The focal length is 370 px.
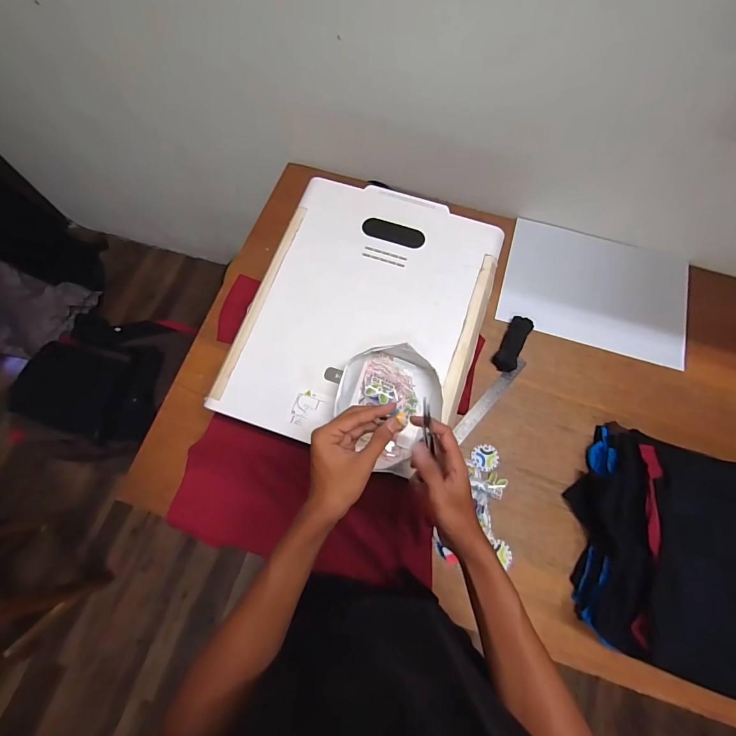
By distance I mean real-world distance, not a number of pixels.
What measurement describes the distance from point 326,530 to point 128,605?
1.405 m

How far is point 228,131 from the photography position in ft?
6.347

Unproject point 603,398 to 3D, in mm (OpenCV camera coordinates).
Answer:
(517, 68, 811)

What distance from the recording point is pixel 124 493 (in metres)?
0.696

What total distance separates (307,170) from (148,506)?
882mm

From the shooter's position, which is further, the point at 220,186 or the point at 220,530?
the point at 220,186

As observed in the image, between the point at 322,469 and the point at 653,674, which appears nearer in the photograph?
the point at 322,469

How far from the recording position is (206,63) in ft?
5.754

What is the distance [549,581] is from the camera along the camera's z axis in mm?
685

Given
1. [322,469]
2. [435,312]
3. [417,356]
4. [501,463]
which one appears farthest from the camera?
[501,463]

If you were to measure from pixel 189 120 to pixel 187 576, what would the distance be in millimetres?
2085

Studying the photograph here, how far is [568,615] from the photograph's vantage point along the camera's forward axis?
66.3cm

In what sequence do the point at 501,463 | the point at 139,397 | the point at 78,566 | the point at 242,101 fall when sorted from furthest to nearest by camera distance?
the point at 242,101, the point at 78,566, the point at 139,397, the point at 501,463

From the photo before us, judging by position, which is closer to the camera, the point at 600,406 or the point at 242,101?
the point at 600,406

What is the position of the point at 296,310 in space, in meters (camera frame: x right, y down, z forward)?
(-0.129, -0.103, 0.664)

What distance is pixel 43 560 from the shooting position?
139.7cm

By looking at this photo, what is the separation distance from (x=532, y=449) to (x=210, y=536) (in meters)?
0.648

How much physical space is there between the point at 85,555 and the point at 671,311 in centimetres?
208.3

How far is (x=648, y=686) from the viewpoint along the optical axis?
63.6cm

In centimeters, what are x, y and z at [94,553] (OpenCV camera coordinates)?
(-105.8, 71.8, 142.3)

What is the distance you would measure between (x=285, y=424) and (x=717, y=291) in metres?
1.035

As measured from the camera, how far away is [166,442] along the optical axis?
2.418ft

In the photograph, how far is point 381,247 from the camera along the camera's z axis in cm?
69.9
